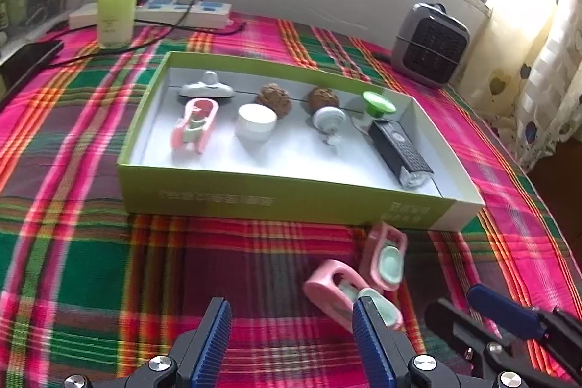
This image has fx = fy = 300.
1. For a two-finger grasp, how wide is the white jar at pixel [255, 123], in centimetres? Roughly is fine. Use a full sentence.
The real width of the white jar at pixel [255, 123] is roughly 3 cm.
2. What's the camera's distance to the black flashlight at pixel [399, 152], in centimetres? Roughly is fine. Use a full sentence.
The estimated depth of the black flashlight at pixel [399, 152] from the camera is 22 cm.
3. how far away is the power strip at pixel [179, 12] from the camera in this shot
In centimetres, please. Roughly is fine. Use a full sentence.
The image puts the power strip at pixel [179, 12] at a depth of 32 cm.
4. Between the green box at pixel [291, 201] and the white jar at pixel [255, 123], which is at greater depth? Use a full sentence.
Between the green box at pixel [291, 201] and the white jar at pixel [255, 123], the greater distance from the camera belongs to the white jar.
